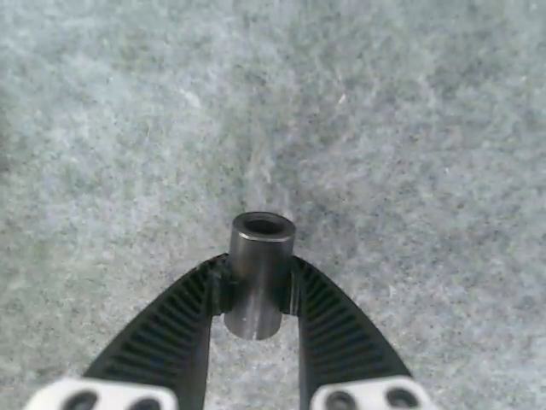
Q1. Is the surface at 326,377 or the surface at 490,267 the nearer one?
A1. surface at 326,377

Q2. Calculate the distance from the surface at 326,377 to the surface at 137,225. In centimetres, please. Number only.
A2. 8.9

Q3. What's the distance to the surface at 137,225 from the camera position, in centimetres? Number only.
A3. 14.0

